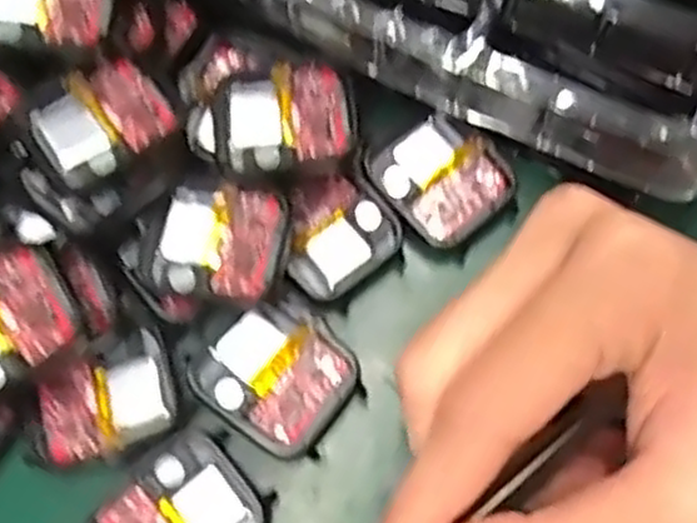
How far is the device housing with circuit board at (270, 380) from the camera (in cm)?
24.6
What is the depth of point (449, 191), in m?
0.265
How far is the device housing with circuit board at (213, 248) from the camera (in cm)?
24.9
